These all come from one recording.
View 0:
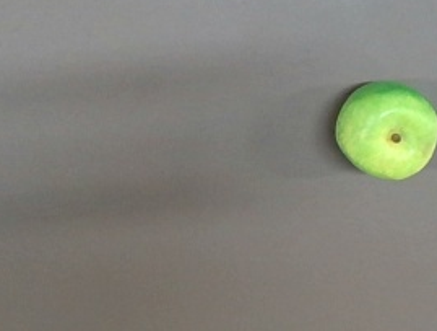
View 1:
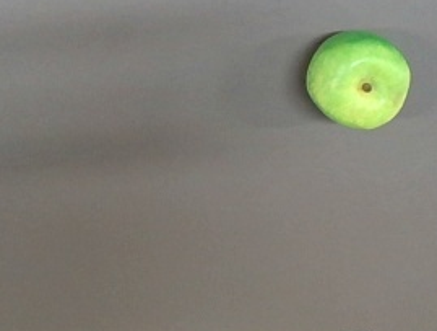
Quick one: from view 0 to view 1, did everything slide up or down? up
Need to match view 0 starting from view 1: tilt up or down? up
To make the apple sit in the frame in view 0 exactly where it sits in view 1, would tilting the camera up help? no
